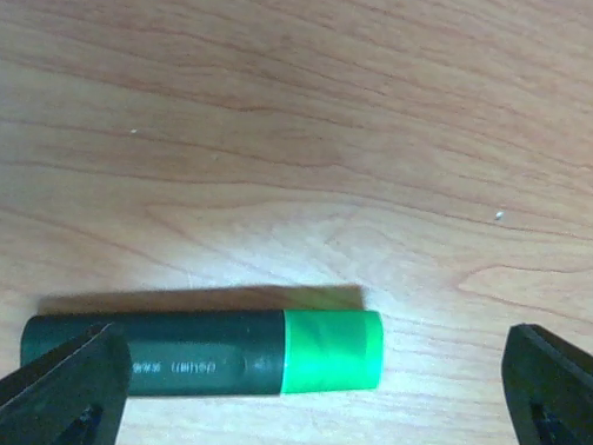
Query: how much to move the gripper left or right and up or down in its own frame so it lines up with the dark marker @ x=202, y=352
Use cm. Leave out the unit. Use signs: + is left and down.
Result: 3.3, 3.0
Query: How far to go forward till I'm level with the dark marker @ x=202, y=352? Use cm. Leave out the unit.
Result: 3.0
